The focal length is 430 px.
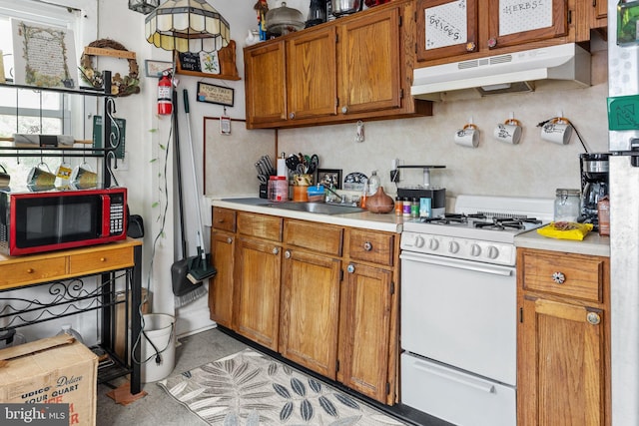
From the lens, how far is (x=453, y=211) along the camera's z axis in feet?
8.10

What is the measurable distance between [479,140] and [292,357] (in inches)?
65.0

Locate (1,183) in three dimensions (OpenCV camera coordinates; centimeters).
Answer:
(-152, -14, 205)

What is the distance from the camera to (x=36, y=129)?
247 centimetres

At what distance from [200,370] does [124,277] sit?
31.2 inches

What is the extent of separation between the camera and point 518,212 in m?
2.18

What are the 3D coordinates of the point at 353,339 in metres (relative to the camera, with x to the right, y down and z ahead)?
(0.18, 0.65, 2.21)

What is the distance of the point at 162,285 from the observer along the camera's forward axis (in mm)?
2877

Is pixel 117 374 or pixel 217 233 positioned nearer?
pixel 117 374

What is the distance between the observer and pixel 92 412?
72.6 inches

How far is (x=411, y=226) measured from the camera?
199 centimetres

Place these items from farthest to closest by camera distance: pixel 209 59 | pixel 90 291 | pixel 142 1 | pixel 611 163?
pixel 209 59 → pixel 90 291 → pixel 142 1 → pixel 611 163

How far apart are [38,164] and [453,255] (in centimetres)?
233

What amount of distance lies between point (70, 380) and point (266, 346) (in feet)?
3.81

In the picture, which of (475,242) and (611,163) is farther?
(475,242)

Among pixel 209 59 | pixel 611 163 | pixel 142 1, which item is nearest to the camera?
pixel 611 163

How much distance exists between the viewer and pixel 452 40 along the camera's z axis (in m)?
2.12

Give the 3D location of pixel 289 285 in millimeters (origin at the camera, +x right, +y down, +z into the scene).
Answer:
(-181, 433, 2547)

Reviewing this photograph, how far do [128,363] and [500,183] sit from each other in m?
2.33

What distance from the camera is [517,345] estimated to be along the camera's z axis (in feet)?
5.49

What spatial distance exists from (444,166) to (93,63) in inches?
87.2

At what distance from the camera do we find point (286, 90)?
9.92 feet
